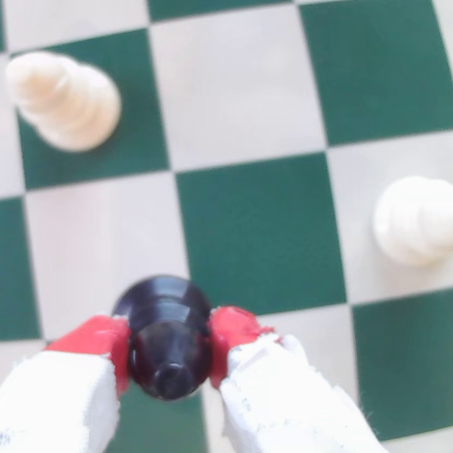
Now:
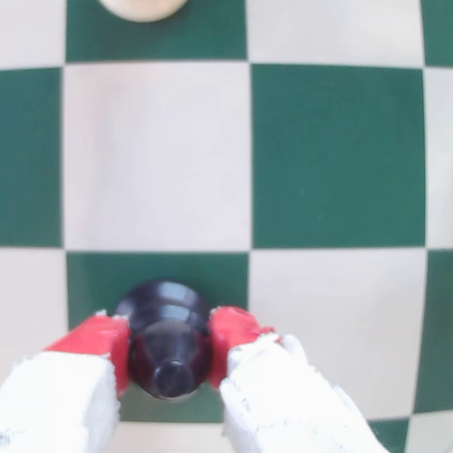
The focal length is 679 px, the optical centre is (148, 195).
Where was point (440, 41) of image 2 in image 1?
[340, 122]
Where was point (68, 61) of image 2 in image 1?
[28, 189]
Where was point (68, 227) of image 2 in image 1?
[45, 321]
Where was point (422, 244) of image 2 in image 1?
[344, 301]
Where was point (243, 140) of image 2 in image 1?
[176, 237]
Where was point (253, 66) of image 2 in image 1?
[177, 174]
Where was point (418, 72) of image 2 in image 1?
[322, 154]
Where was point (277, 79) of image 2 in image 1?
[199, 181]
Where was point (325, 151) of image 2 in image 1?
[245, 236]
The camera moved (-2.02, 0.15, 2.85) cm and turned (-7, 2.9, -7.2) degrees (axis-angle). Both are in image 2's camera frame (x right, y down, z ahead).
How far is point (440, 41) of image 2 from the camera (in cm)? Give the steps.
Same point in image 1: (340, 122)
Lens distortion: too large to triangulate
Depth: about 12.6 cm
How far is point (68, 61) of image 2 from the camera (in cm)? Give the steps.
Same point in image 1: (28, 189)
Lens distortion: small
With the camera's turn undone = (28, 189) rotated by (7, -2.9, 7.2) degrees = (-2, 88)
Parallax in x = -2 - 68 = -70 px
Pixels from centre = -2 - 148 = -150 px
Depth = (focal length * move right - pixels from centre * move ahead) / parallax = (679 * (-2.02) - (-150) * 2.85) / (-70) = (-1371.58 - (-427.5)) / (-70) = -944.08 / (-70) = 13.5 cm
